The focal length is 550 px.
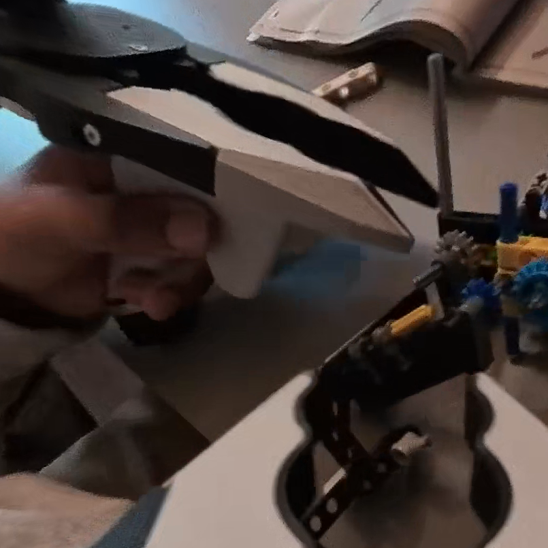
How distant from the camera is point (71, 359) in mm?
314

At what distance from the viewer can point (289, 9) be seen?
39.6cm

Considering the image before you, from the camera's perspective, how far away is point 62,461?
30.0 centimetres

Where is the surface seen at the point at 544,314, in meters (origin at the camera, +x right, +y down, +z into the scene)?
(0.079, 0.012, 0.150)

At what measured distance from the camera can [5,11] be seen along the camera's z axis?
23.3 cm

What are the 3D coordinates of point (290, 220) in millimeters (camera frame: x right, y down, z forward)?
(8, -14, 189)

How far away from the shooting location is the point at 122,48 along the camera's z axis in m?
0.226

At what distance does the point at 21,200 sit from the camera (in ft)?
0.799

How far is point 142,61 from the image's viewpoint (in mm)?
229

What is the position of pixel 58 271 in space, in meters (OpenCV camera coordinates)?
(-0.082, 0.006, 0.253)

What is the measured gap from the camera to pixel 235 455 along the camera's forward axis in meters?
0.099

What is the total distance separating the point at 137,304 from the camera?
0.253 metres
